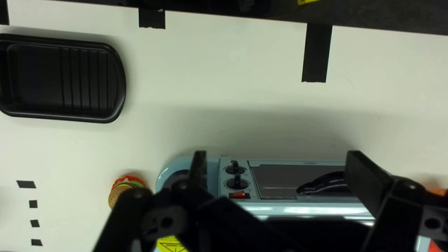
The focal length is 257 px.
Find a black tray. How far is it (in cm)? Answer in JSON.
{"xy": [35, 77], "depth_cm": 49.9}
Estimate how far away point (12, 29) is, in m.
0.482
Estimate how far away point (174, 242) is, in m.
0.367
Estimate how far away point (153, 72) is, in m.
0.508
